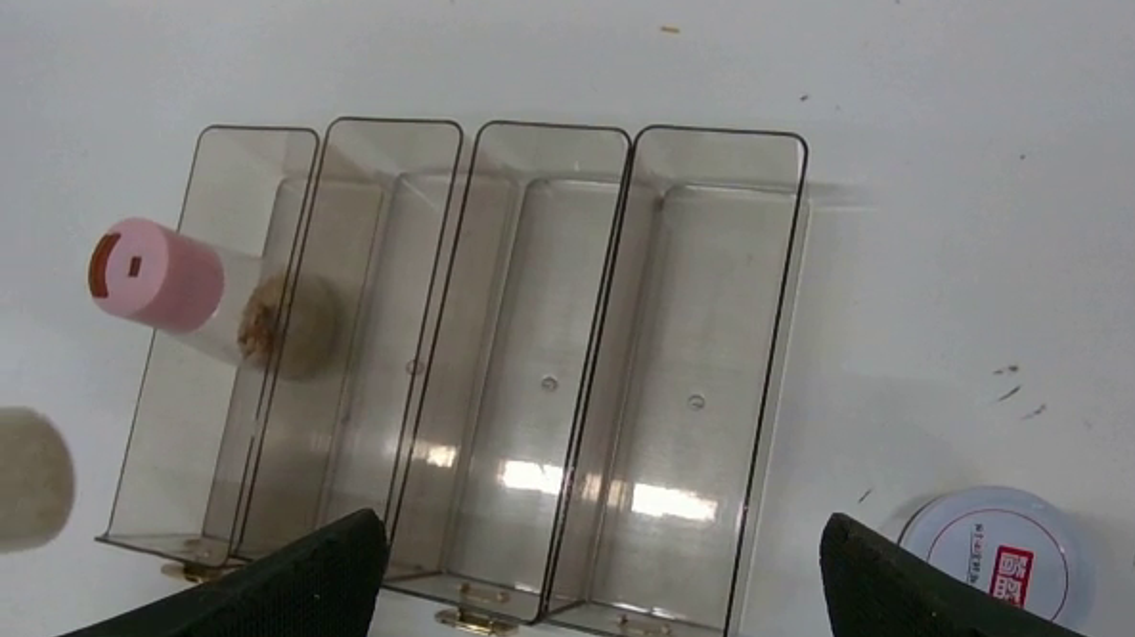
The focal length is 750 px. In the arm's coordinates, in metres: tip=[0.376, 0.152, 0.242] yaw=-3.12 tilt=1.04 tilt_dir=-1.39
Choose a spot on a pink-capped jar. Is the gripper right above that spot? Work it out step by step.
Pink-capped jar: pixel (205, 293)
Spot straight below the gripper: (738, 539)
Error right in the picture ≈ -0.232 m
Error up in the picture ≈ 0.111 m
Picture right, in the arm's axes = (cos(yaw), sin(yaw)) = (cos(-3.12), sin(-3.12)) = (-1.000, -0.022)
Picture up, in the arm's axes = (-sin(yaw), cos(yaw)) = (0.022, -1.000)
Move = error right × picture right + error up × picture up = -0.232 × (-1.000, -0.022) + 0.111 × (0.022, -1.000) = (0.234, -0.106) m
New position = tip + move = (0.376, 0.152) + (0.234, -0.106) = (0.610, 0.046) m
Distance to move = √(0.234² + (-0.106)²) = 0.257 m
Lined up (within 0.02 m)? 0.257 ≥ 0.02, so no
